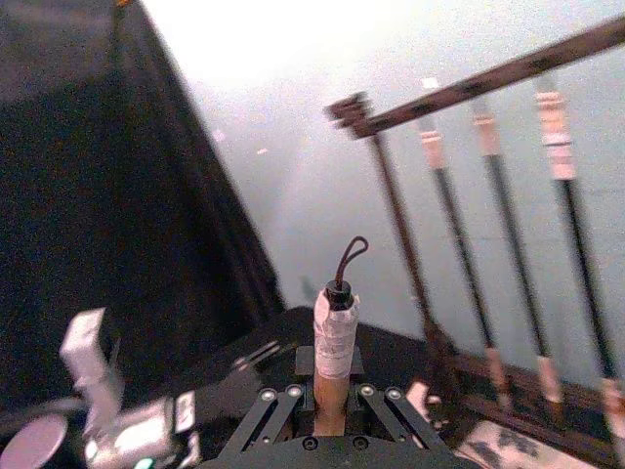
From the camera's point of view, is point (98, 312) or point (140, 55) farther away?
Point (140, 55) is further.
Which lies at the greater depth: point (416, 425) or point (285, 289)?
The more distant is point (285, 289).
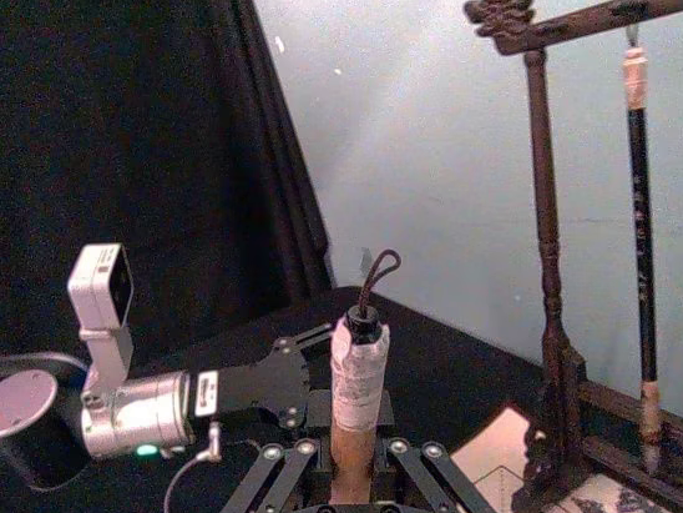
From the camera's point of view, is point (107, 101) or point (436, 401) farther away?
Point (107, 101) is further.
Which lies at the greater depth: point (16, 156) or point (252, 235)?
The more distant is point (252, 235).
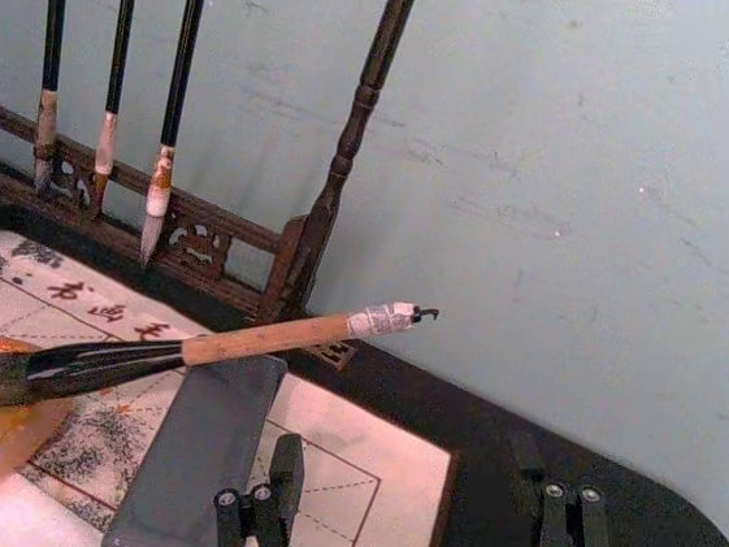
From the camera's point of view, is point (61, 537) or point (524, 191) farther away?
Point (524, 191) is further.
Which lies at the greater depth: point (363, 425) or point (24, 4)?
The more distant is point (24, 4).
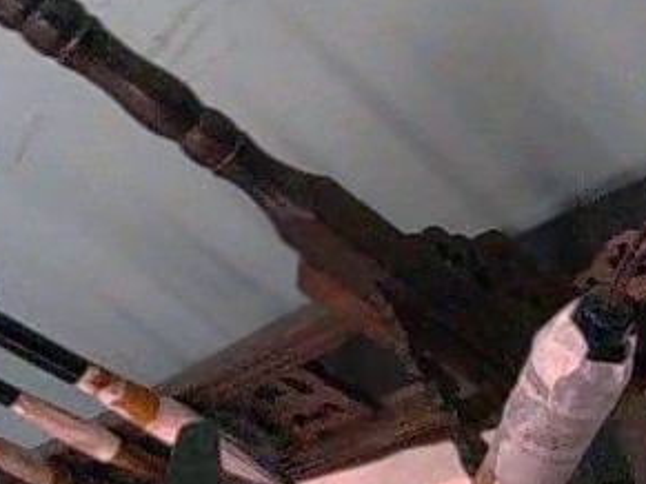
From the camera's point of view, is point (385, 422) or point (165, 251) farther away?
Point (165, 251) is further.
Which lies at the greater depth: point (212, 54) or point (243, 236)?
The more distant is point (243, 236).
